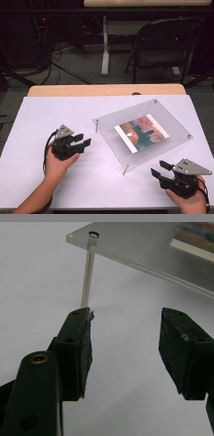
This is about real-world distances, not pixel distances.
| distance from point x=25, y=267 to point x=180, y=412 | 20.2 centimeters |
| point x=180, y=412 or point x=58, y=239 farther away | Point x=58, y=239 |
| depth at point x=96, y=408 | 14.7 centimeters |
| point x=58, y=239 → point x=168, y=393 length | 22.4 centimeters |
